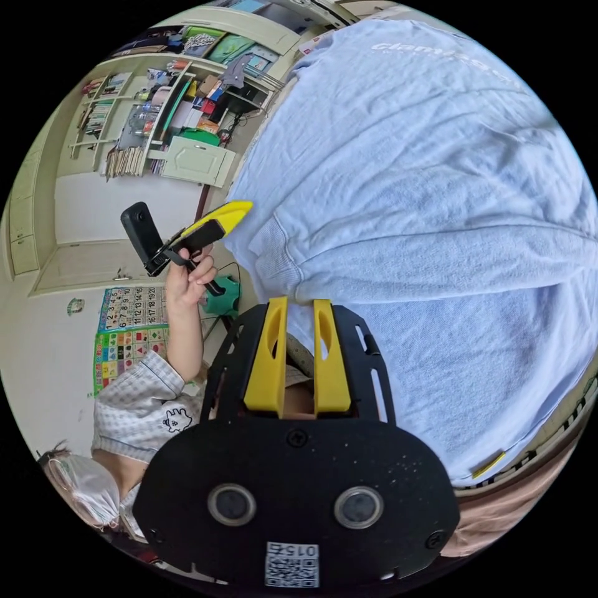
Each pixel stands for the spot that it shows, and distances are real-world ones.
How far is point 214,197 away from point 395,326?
247.0cm

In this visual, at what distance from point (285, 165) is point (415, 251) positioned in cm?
25.6

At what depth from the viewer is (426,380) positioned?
13.5 centimetres

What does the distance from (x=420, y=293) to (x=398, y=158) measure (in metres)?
0.146

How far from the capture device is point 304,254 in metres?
0.212

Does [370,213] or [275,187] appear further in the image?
[275,187]

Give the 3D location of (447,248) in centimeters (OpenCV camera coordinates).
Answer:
(12.6, -4.5, 11.0)

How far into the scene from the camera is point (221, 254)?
1.821 m

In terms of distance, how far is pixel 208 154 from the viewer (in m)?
1.333

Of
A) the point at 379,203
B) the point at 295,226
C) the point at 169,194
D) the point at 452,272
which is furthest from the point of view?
the point at 169,194

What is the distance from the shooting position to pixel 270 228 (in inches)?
9.73

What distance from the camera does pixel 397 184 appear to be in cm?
13.6

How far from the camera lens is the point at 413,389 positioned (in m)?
0.143

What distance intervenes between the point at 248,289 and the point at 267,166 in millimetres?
1276

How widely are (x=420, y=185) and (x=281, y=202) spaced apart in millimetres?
207

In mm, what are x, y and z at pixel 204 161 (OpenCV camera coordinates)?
(-984, -1509, 1363)

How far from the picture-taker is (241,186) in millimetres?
339

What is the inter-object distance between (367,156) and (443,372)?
0.801 feet

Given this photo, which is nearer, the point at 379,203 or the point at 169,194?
the point at 379,203

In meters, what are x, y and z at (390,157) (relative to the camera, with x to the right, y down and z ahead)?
(0.103, -0.158, 0.135)

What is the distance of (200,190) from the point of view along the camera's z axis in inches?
78.90

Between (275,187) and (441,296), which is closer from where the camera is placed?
(441,296)

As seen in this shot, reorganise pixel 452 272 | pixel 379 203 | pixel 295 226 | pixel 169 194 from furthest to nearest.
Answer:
pixel 169 194
pixel 295 226
pixel 379 203
pixel 452 272
